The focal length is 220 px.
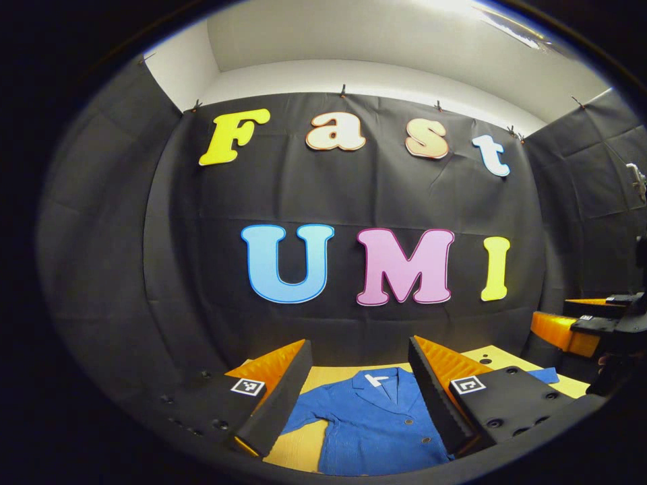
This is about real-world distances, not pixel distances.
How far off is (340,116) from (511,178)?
87.6 centimetres

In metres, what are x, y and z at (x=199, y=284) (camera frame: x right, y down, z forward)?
(-0.504, 0.183, 0.747)

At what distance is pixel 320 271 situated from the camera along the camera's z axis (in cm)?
74.4

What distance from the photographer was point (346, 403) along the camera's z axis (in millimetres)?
460

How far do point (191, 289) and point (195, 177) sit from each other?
0.514 m

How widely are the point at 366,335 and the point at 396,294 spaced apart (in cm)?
21.2

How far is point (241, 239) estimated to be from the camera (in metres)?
0.748

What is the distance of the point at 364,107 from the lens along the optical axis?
741 millimetres

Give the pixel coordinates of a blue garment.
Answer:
(375, 422)

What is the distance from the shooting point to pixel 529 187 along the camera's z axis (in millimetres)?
691

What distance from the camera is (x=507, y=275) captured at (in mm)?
695

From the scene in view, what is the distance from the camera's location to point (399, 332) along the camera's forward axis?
0.720 m

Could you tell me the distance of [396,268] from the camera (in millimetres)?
715

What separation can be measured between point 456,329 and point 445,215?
1.803ft

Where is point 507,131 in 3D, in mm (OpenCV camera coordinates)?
(1009, -761, 724)
